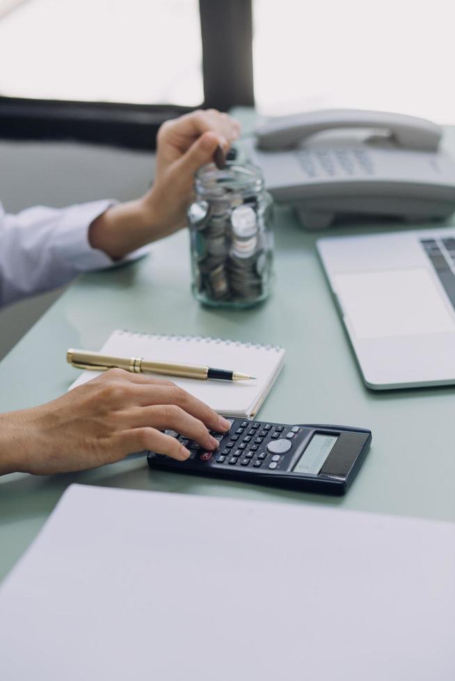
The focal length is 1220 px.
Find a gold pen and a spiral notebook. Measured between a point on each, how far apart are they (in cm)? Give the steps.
Gold pen: pixel (148, 367), depth ≈ 91.0 cm
Spiral notebook: pixel (211, 357), depth ≈ 92.8 cm
Offset in the image plane ≈ 4.7 cm
Depth offset = 92.8 - 91.0 = 1.8 cm
Total distance = sqrt(offset in the image plane^2 + depth offset^2) = sqrt(4.7^2 + 1.8^2) = 5.0 cm
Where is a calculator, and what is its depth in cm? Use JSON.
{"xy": [276, 455], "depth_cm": 81.6}
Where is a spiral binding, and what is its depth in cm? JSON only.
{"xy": [200, 340], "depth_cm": 95.1}
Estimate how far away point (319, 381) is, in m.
0.906
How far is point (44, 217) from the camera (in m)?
1.159
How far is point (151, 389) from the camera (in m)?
0.841
